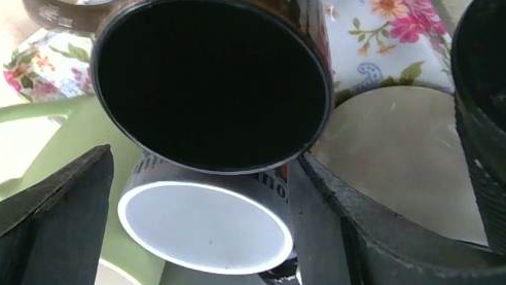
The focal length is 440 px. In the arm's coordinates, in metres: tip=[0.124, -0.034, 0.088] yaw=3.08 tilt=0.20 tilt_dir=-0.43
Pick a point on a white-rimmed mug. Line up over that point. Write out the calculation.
White-rimmed mug: pixel (208, 220)
Going straight down, the gripper lands at: (199, 157)
Gap right in the image ≈ 0.004 m
Gap up in the image ≈ -0.029 m
Image right, in the arm's axes = (cos(yaw), sin(yaw)) = (cos(3.08), sin(3.08)) = (-0.998, 0.062)
Image up, in the arm's axes = (-sin(yaw), cos(yaw)) = (-0.062, -0.998)
Move = gap right × image right + gap up × image up = 0.004 × (-0.998, 0.062) + (-0.029) × (-0.062, -0.998) = (-0.002, 0.029) m
Target = tip + move = (0.124, -0.034) + (-0.002, 0.029) = (0.122, -0.005) m
Distance to move = √((-0.002)² + 0.029²) = 0.029 m
Lined up already (within 0.02 m)? 0.029 ≥ 0.02, so no
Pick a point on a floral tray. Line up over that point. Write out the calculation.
Floral tray: pixel (388, 30)
Going straight down, the gripper lands at: (199, 157)
Gap right in the image ≈ 0.067 m
Gap up in the image ≈ 0.006 m
Image right, in the arm's axes = (cos(yaw), sin(yaw)) = (cos(3.08), sin(3.08)) = (-0.998, 0.062)
Image up, in the arm's axes = (-sin(yaw), cos(yaw)) = (-0.062, -0.998)
Move = gap right × image right + gap up × image up = 0.067 × (-0.998, 0.062) + 0.006 × (-0.062, -0.998) = (-0.067, -0.002) m
Target = tip + move = (0.124, -0.034) + (-0.067, -0.002) = (0.057, -0.036) m
Distance to move = √((-0.067)² + (-0.002)²) = 0.067 m
Lined up already (within 0.02 m)? 0.067 ≥ 0.02, so no
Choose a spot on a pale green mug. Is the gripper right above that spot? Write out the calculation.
Pale green mug: pixel (69, 138)
Going straight down, the gripper lands at: (199, 157)
Gap right in the image ≈ -0.071 m
Gap up in the image ≈ -0.042 m, ignoring height (the point only appears above the landing spot because of the viewpoint)
Image right, in the arm's axes = (cos(yaw), sin(yaw)) = (cos(3.08), sin(3.08)) = (-0.998, 0.062)
Image up, in the arm's axes = (-sin(yaw), cos(yaw)) = (-0.062, -0.998)
Move = gap right × image right + gap up × image up = -0.071 × (-0.998, 0.062) + (-0.042) × (-0.062, -0.998) = (0.073, 0.038) m
Target = tip + move = (0.124, -0.034) + (0.073, 0.038) = (0.197, 0.004) m
Distance to move = √(0.073² + 0.038²) = 0.082 m
Lined up (within 0.02 m)? 0.082 ≥ 0.02, so no
